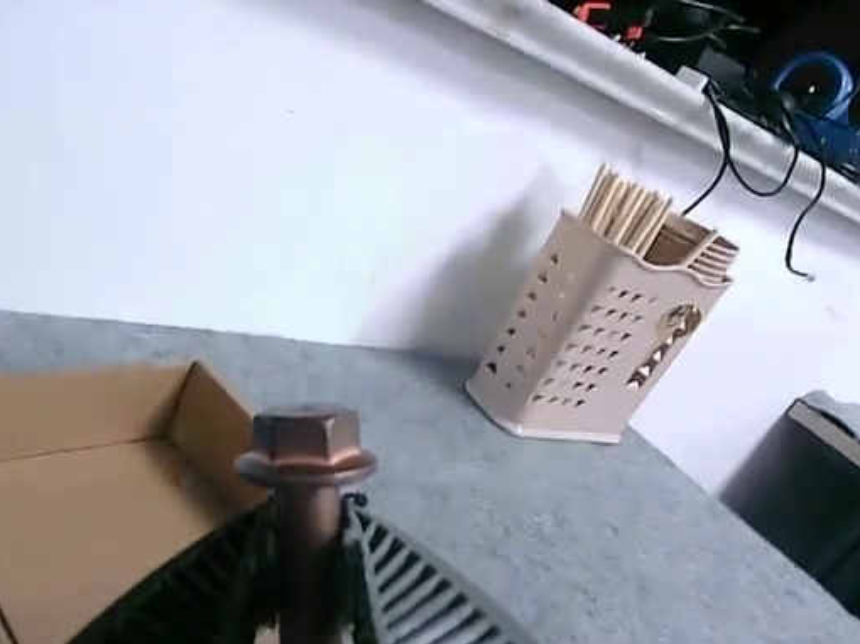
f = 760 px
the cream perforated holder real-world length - 0.22 meters
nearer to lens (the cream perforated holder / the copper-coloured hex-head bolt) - the copper-coloured hex-head bolt
